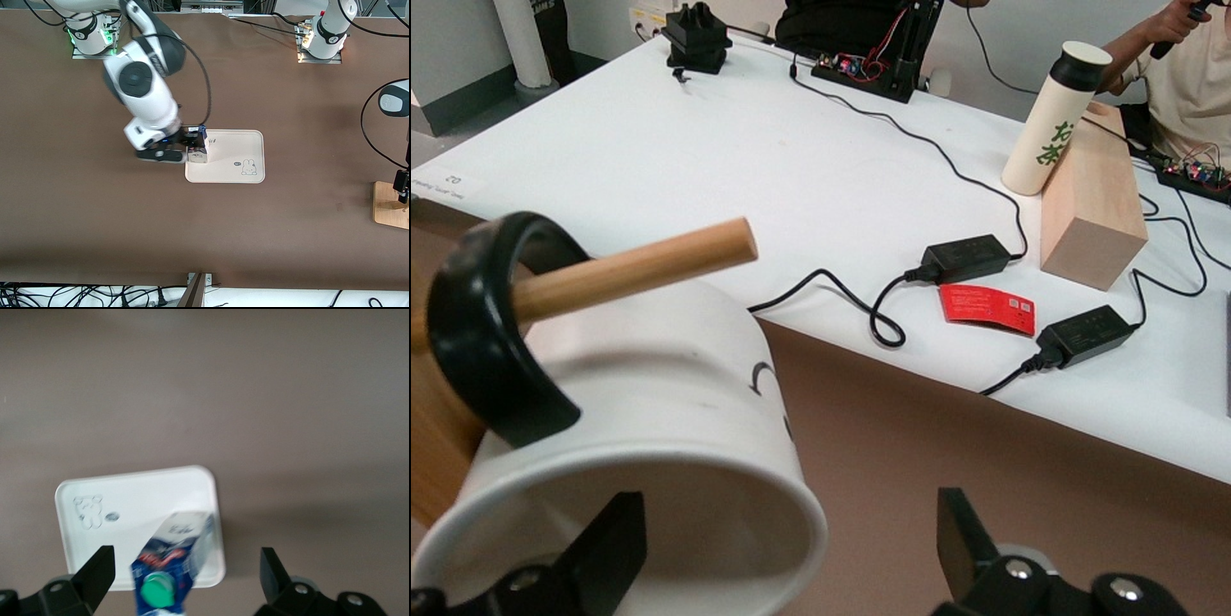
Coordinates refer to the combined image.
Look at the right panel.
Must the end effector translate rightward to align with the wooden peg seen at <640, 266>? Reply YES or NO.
NO
